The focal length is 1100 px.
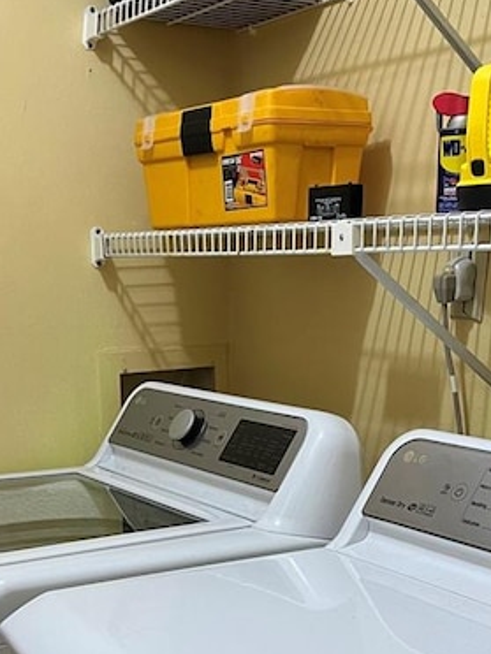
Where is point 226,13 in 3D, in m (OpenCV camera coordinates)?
(-0.04, -0.59, 2.19)

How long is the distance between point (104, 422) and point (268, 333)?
38 centimetres

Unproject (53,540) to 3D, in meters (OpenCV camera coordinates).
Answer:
(-0.28, 0.31, 1.57)

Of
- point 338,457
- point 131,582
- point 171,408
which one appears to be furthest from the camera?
point 171,408

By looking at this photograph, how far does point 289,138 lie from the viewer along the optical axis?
179 centimetres

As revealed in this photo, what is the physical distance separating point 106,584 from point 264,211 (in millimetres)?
722

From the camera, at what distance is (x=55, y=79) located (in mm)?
2132

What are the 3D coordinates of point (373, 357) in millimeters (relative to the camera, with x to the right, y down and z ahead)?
(224, 57, 1961)

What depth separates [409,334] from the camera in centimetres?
188

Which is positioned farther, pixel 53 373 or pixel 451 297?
pixel 53 373

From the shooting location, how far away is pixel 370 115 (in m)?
1.90

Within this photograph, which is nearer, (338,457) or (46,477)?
(338,457)

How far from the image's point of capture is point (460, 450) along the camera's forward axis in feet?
4.82

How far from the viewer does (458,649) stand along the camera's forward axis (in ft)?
3.72

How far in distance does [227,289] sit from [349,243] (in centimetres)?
76

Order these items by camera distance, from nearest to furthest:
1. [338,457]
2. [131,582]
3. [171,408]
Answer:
[131,582] → [338,457] → [171,408]

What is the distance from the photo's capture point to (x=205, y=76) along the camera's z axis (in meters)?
2.32

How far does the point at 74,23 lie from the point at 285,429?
92cm

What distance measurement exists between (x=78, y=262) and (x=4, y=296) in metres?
0.17

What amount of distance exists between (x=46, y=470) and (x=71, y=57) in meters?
0.78

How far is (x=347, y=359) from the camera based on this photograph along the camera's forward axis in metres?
2.02

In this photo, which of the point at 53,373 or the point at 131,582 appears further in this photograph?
the point at 53,373

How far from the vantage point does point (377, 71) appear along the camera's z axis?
1958 millimetres
